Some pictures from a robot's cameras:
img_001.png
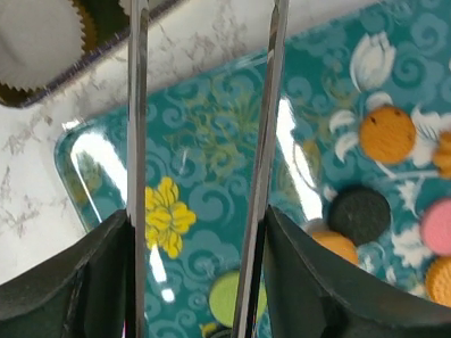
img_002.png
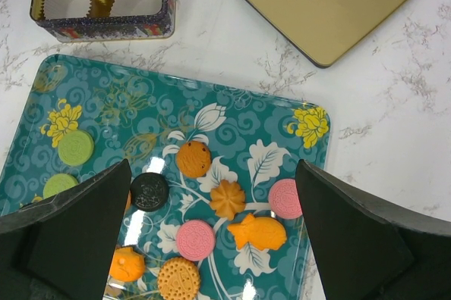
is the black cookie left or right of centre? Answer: left
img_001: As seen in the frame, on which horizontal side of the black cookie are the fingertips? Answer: left
